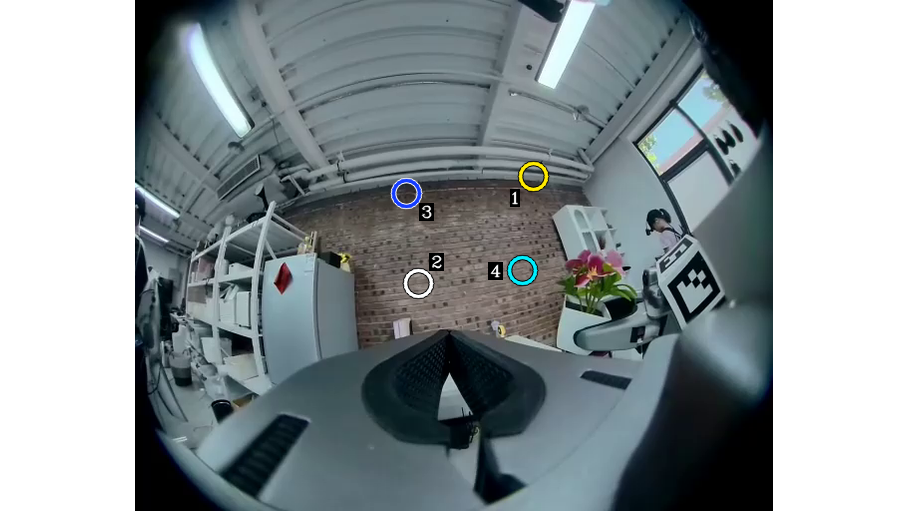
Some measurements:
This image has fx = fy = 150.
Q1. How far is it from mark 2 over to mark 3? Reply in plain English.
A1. Around 1.08 m, point to point.

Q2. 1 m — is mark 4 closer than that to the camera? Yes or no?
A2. No.

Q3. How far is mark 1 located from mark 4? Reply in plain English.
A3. Looks like 1.45 m.

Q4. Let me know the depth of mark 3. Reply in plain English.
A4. Around 1.67 m.

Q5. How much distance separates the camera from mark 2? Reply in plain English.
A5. Mark 2 sits about 1.35 m away.

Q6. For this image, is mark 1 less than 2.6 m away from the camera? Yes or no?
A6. Yes.

